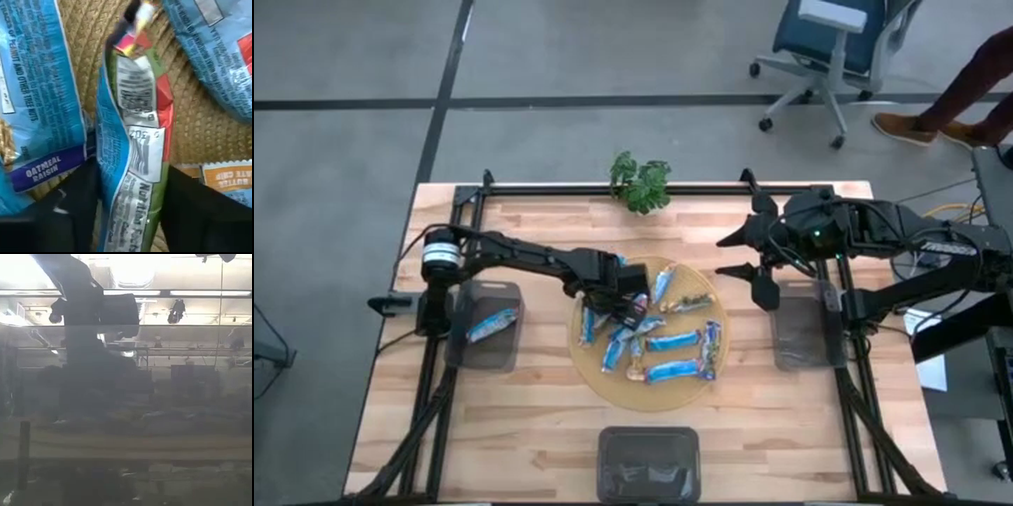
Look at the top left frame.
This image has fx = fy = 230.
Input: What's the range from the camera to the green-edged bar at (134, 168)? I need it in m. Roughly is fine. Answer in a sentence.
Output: From where the picture was taken, the green-edged bar at (134, 168) is about 0.07 m away.
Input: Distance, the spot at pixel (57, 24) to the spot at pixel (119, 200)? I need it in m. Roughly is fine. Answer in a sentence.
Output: Going straight from the spot at pixel (57, 24) to the spot at pixel (119, 200) covers 0.06 m.
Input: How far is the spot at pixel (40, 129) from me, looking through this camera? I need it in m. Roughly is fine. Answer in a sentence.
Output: From the viewpoint of this photo, the spot at pixel (40, 129) is 0.07 m away.
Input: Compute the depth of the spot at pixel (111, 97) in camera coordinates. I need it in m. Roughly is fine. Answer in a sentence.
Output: The camera sees the spot at pixel (111, 97) at a depth of 0.07 m.
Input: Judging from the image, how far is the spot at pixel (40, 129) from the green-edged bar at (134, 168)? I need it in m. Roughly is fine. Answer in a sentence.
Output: The estimated distance from the green-edged bar at (134, 168) to the spot at pixel (40, 129) is 0.03 m.
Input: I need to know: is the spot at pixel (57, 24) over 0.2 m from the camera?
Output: No
